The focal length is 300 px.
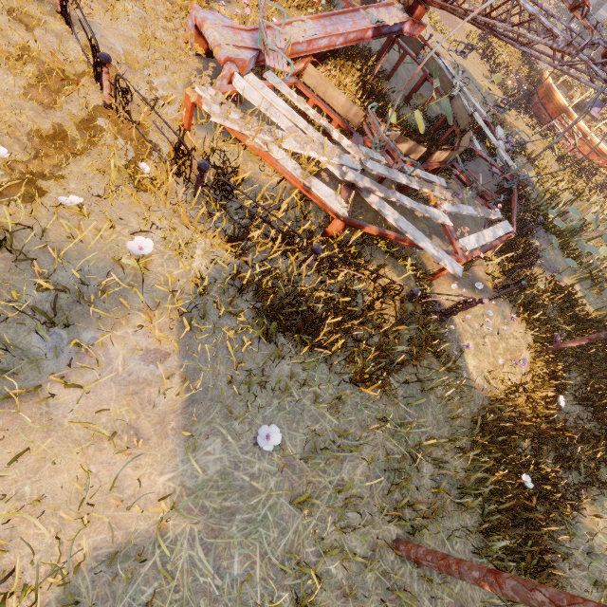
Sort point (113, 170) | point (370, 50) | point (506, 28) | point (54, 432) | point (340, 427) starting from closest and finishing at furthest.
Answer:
point (54, 432), point (340, 427), point (113, 170), point (506, 28), point (370, 50)

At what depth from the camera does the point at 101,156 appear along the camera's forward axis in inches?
175

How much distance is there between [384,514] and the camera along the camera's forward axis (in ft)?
11.1

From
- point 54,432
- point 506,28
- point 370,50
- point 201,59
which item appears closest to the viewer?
point 54,432

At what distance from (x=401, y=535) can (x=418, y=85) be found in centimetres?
1295

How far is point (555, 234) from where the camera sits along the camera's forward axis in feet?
39.5

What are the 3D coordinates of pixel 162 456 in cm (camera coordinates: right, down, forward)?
(-140, 152, 302)

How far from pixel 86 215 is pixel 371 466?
4.69 meters

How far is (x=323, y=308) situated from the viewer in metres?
4.86

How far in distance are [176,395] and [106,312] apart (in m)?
1.27

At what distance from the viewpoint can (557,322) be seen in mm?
9477

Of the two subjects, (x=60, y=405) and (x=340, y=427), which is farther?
(x=340, y=427)

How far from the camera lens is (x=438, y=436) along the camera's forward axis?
15.0 ft

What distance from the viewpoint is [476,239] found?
23.4 ft

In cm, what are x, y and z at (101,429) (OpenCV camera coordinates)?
(-186, 116, 280)

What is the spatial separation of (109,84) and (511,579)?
7.36 meters

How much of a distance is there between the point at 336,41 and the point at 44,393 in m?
8.36

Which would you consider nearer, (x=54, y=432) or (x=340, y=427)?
(x=54, y=432)

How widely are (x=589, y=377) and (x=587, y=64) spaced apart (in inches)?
343

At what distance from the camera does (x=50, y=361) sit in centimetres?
303

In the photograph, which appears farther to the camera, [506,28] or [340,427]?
[506,28]

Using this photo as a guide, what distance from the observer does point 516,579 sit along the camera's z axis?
2377 mm

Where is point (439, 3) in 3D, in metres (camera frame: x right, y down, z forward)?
(2.91, -6.43, 6.50)
